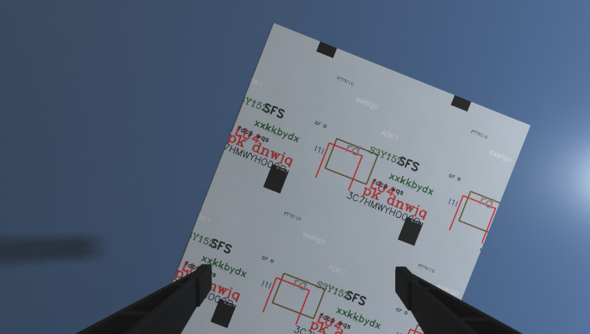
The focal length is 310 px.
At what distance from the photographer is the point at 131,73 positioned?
9.15 inches

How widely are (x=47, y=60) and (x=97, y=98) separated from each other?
0.046m

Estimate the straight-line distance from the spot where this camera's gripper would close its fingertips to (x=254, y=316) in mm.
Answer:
103

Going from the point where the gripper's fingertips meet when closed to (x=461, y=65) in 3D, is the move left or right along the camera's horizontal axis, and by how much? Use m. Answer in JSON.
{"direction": "right", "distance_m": 0.123}

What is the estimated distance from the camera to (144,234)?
0.767 feet

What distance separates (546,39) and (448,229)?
0.163m

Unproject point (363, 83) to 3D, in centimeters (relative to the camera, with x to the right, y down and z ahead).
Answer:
(5.2, -6.3, 23.4)

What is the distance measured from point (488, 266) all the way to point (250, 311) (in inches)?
7.26

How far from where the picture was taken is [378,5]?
23.4 cm

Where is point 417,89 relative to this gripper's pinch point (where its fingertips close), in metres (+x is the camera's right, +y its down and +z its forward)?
(0.089, -0.115, 0.078)

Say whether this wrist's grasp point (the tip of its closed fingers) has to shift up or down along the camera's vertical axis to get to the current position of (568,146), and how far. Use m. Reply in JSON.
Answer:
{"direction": "up", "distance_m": 0.072}

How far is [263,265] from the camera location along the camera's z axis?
0.771ft

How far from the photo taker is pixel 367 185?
0.235m

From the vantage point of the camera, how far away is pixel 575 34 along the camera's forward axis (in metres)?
0.236

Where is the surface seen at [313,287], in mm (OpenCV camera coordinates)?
(14, 91, 236)

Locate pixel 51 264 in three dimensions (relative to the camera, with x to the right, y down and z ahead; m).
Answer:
(-0.183, 0.074, 0.233)

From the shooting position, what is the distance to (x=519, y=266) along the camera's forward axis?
0.238 metres

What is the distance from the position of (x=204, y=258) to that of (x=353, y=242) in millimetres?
113

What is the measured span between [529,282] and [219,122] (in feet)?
0.876

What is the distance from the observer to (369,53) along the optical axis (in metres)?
0.234

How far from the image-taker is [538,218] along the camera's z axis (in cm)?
23.7

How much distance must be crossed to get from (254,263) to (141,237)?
0.286 feet
